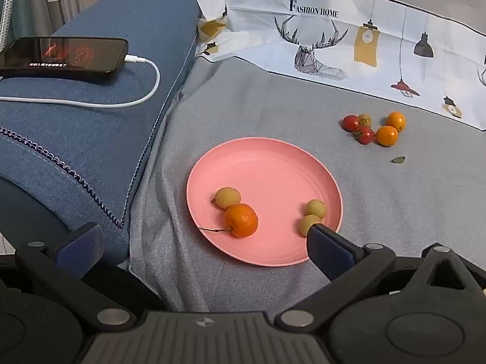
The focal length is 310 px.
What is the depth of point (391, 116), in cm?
50.9
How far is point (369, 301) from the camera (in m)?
0.061
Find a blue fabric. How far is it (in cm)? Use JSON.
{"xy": [104, 147], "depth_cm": 29.4}
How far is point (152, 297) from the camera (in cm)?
30.0
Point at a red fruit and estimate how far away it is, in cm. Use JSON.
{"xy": [349, 122], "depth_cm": 50.8}
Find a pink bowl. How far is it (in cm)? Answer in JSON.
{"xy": [274, 175], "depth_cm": 42.0}
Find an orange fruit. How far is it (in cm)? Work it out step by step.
Location: (240, 217)
Opposite edges: (229, 228), (253, 211)
Span in pixels = √((253 − 229)² + (228 − 211)²) = 29 px
Physical span ≈ 3.3 cm
Distance = focal length × physical span ÷ span in pixels = 310 × 3.3 ÷ 29 = 35.3 cm
